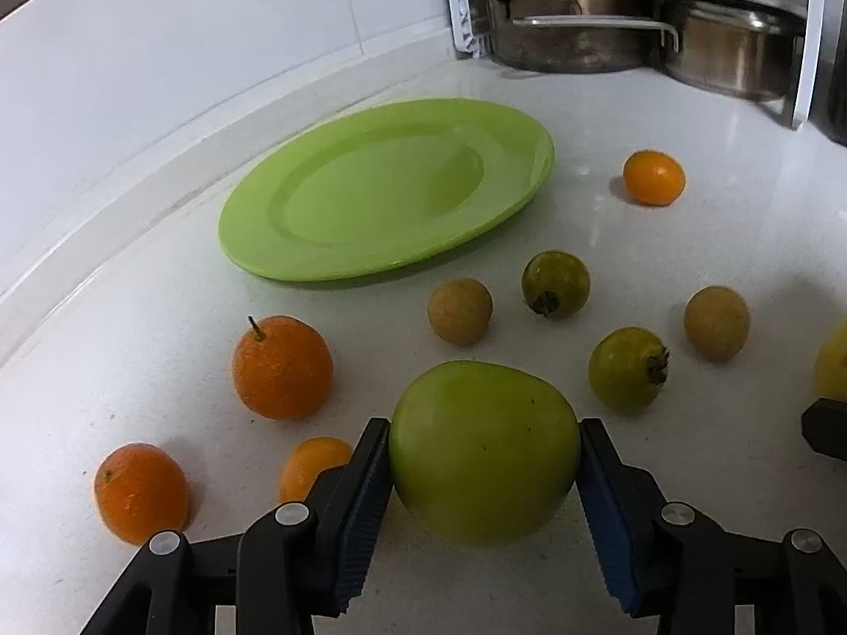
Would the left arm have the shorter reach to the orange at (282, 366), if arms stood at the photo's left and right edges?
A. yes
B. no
A

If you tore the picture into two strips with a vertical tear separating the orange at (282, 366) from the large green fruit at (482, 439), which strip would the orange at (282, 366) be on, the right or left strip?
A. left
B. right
A

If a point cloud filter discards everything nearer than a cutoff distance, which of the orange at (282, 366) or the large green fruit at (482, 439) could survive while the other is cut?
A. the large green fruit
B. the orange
B

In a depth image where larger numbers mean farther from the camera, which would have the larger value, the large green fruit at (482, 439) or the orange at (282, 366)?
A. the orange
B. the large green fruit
A

